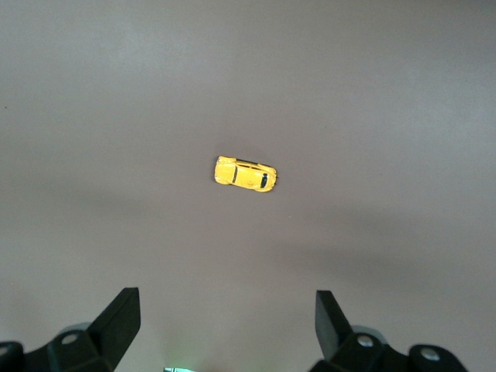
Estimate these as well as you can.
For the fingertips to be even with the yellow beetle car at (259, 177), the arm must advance 34.2 centimetres.
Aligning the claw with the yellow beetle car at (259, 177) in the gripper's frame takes 2.9 centimetres right and 3.6 centimetres up.
